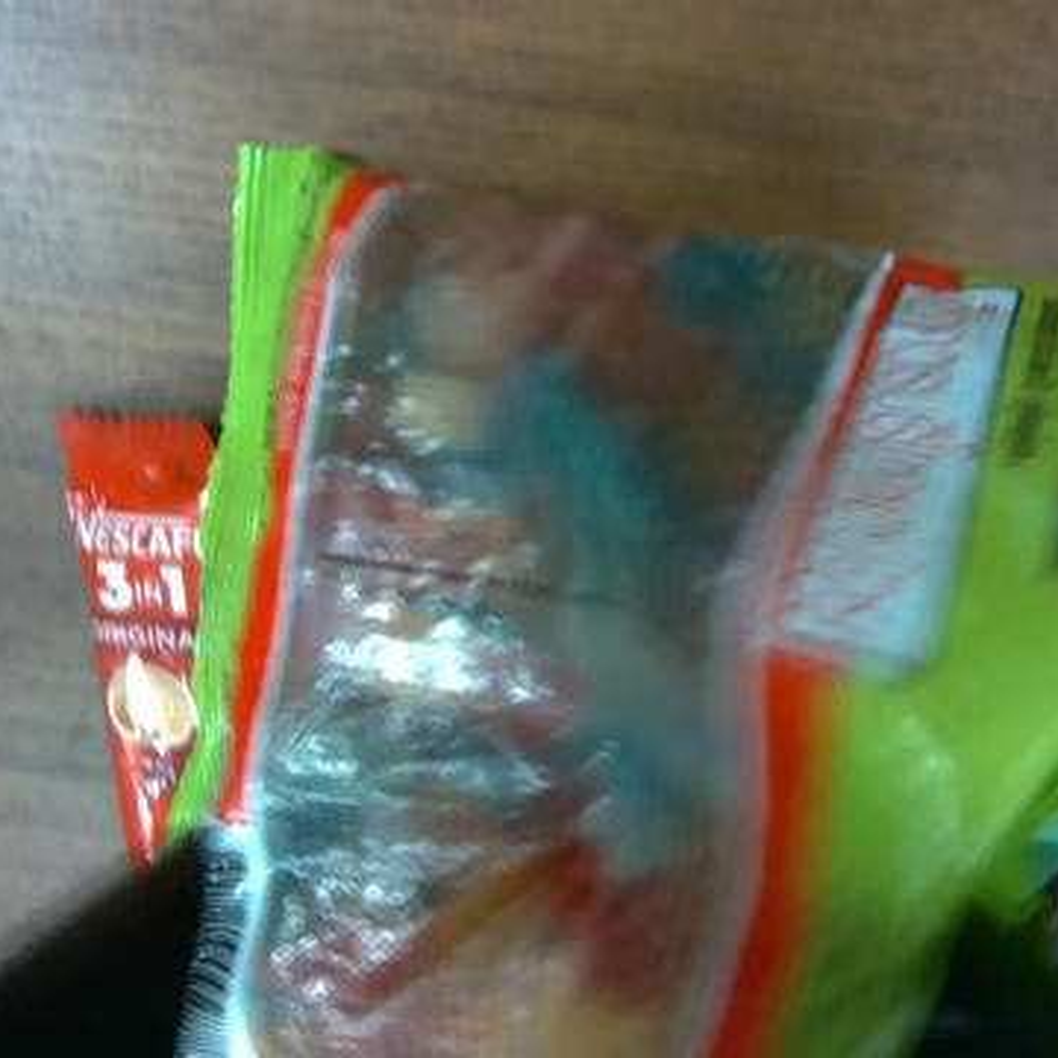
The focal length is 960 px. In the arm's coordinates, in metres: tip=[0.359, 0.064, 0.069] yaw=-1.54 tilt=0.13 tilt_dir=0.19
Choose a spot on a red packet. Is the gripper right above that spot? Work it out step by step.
Red packet: pixel (133, 456)
Spot straight below the gripper: (551, 589)
Gap right in the image ≈ -0.070 m
Gap up in the image ≈ 0.025 m
Image right, in the arm's axes = (cos(yaw), sin(yaw)) = (cos(-1.54), sin(-1.54)) = (0.031, -1.000)
Image up, in the arm's axes = (-sin(yaw), cos(yaw)) = (1.000, 0.031)
Move = gap right · image right + gap up · image up = -0.070 · (0.031, -1.000) + 0.025 · (1.000, 0.031) = (0.023, 0.071) m
New position = tip + move = (0.359, 0.064) + (0.023, 0.071) = (0.382, 0.135) m
Distance to move = √(0.023² + 0.071²) = 0.075 m
Lined up (within 0.02 m)? 0.075 ≥ 0.02, so no
